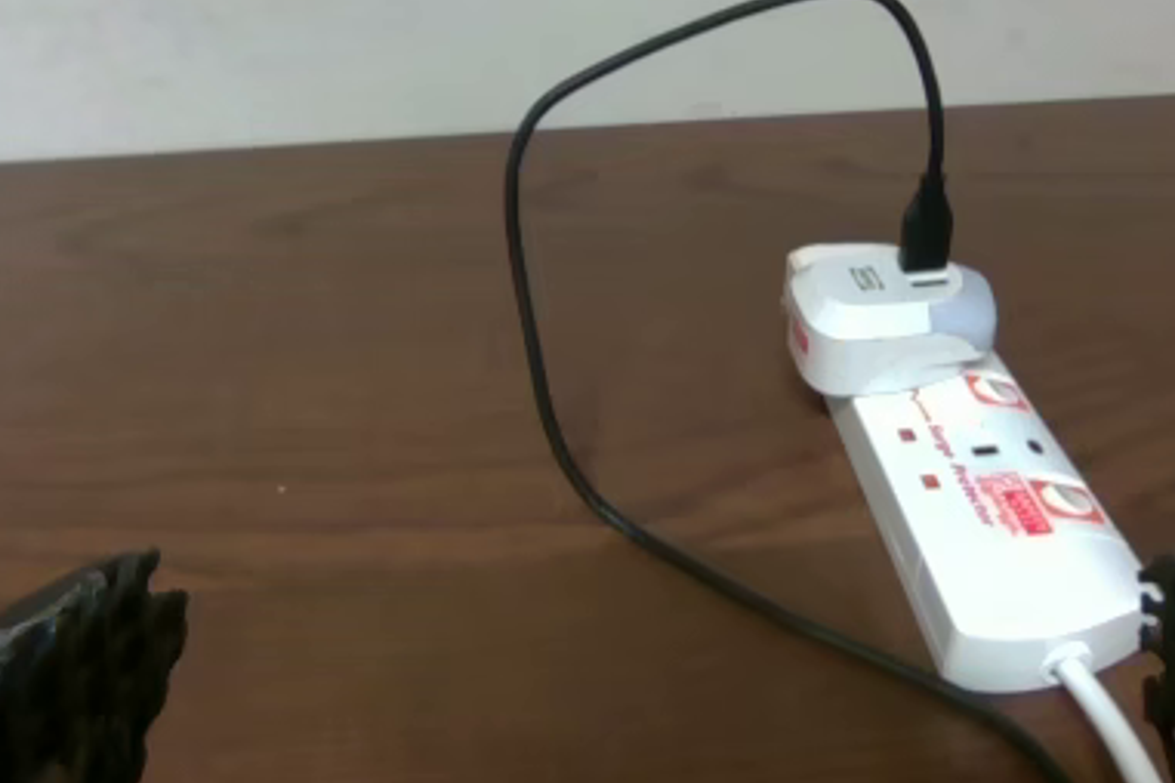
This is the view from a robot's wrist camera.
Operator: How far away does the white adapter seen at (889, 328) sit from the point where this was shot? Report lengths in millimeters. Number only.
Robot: 336
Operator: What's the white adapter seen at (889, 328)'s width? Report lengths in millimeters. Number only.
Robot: 50
